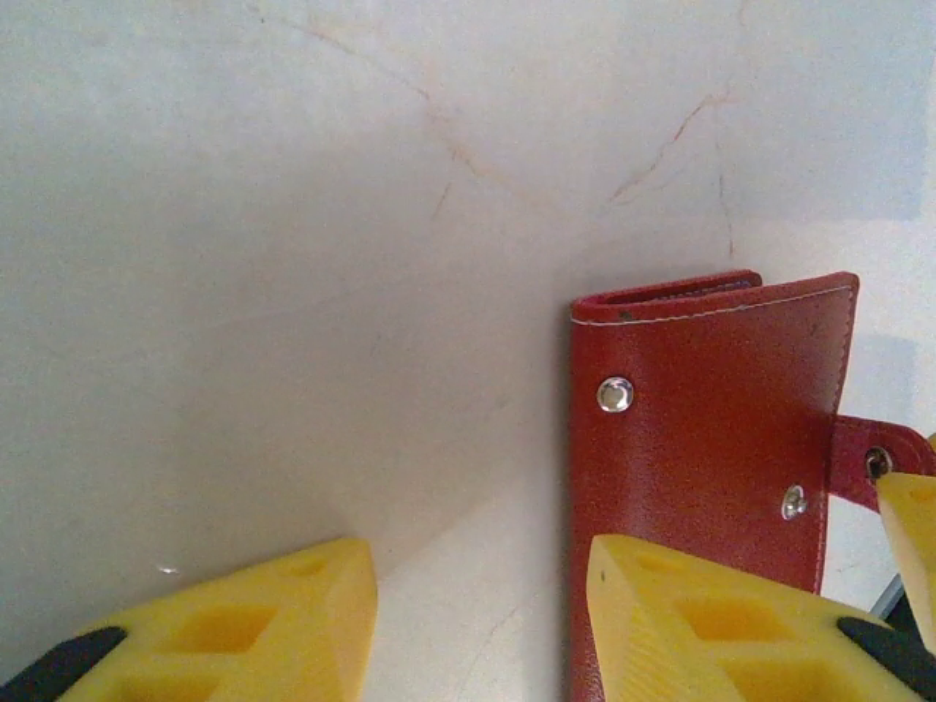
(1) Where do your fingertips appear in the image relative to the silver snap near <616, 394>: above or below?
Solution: Below.
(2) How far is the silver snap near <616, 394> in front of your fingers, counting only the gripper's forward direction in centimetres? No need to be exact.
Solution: 2 cm.
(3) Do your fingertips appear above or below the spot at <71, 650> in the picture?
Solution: Above.
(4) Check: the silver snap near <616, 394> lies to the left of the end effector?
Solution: No.
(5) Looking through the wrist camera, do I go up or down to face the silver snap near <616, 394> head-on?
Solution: Up.
